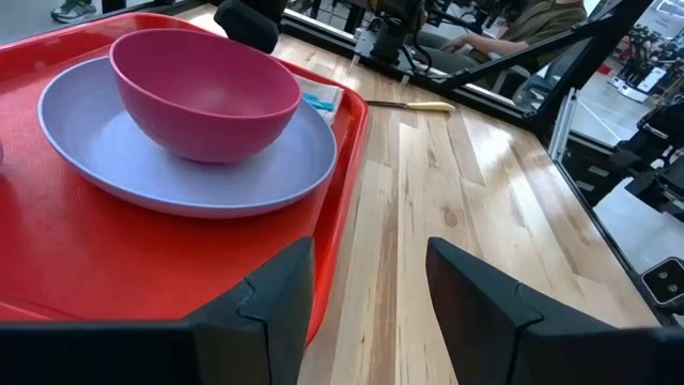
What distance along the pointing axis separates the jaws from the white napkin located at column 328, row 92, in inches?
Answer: Around 16.8 in
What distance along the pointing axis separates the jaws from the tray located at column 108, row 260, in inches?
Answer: Around 3.9 in
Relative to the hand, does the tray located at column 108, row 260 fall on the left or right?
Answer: Left
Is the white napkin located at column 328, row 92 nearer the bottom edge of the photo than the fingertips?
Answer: No
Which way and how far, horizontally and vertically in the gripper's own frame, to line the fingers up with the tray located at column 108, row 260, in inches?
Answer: Left 6.5 in, then down 2.4 in
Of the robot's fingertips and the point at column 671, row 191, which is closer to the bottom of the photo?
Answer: The robot's fingertips
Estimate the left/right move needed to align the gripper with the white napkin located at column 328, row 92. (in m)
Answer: Left 0.034 m
